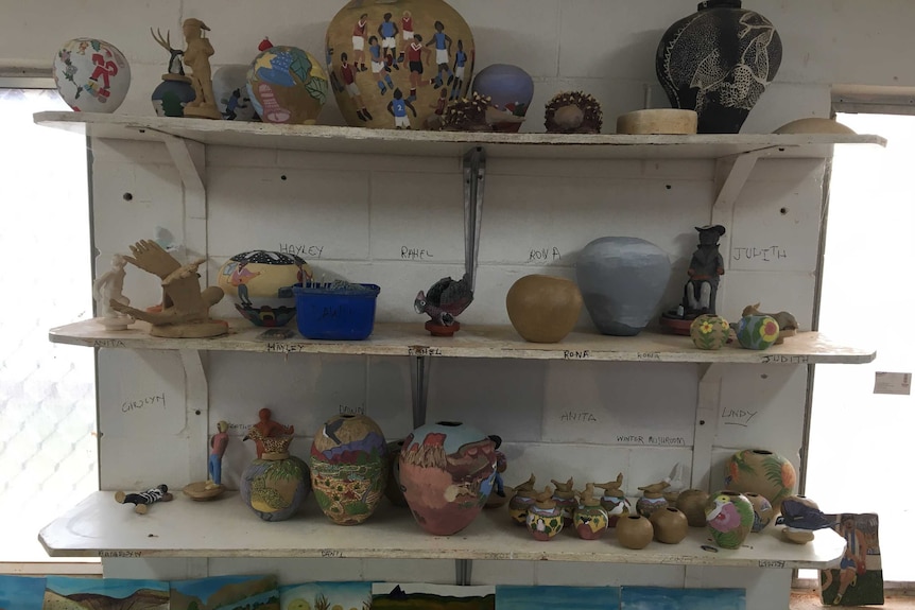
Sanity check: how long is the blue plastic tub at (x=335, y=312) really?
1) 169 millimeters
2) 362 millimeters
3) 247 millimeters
1

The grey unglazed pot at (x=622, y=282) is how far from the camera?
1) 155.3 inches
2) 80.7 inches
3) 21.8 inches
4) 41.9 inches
2

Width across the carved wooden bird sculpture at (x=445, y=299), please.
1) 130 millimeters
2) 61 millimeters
1

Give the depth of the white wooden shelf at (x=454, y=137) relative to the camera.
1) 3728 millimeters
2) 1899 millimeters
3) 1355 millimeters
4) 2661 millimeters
2

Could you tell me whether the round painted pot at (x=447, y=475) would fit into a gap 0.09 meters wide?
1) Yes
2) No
2

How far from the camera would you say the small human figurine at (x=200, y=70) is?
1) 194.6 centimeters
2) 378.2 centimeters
1

